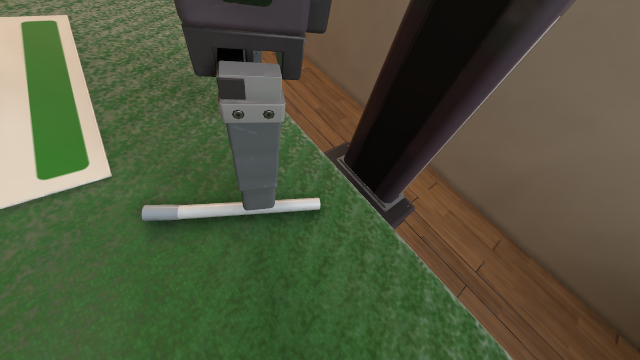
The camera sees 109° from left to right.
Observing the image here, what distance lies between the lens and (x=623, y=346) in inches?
38.17

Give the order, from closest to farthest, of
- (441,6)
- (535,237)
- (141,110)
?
(141,110) < (441,6) < (535,237)

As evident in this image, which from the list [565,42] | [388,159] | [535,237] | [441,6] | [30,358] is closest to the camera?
[30,358]

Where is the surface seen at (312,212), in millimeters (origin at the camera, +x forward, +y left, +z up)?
(234, 8, -33)

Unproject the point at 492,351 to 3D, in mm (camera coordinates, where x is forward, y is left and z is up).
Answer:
(192, -142, -141)

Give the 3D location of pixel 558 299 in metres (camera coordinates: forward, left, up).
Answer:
(1.036, -1.060, -0.531)

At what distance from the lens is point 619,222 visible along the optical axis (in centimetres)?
85.2

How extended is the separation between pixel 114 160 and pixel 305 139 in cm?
19.4

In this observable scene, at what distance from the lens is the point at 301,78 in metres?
1.636

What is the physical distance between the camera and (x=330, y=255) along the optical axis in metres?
0.212

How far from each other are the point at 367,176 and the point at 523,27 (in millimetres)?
536

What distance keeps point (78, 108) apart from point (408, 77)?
589mm

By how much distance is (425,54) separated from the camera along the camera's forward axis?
50.8 cm

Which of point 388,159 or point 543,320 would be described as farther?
point 543,320

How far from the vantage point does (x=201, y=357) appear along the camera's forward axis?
0.155 metres

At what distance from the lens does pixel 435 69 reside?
1.658ft

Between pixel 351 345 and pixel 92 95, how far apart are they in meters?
0.369

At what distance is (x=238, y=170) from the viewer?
13.4 centimetres

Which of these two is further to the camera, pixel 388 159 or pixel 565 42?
pixel 565 42

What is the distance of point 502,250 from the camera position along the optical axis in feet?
3.703

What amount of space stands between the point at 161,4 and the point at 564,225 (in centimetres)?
151.7

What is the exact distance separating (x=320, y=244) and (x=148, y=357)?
0.140 m

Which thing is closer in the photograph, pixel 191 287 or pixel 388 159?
pixel 191 287
